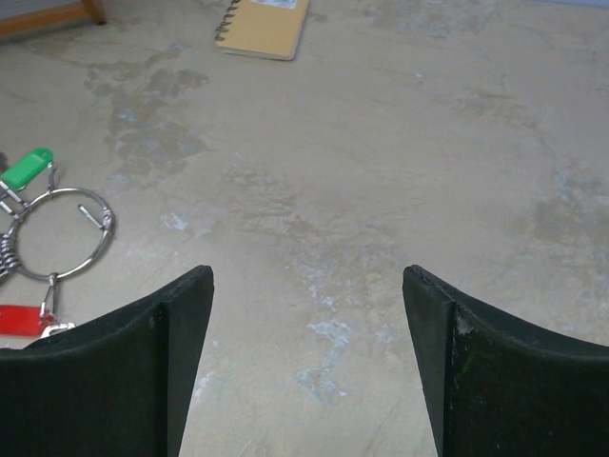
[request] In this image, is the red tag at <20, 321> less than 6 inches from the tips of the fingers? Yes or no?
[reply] no
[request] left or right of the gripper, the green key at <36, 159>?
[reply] left
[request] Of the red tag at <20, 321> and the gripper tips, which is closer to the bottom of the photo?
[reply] the red tag at <20, 321>
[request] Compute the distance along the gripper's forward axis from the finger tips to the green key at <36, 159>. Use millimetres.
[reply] 184
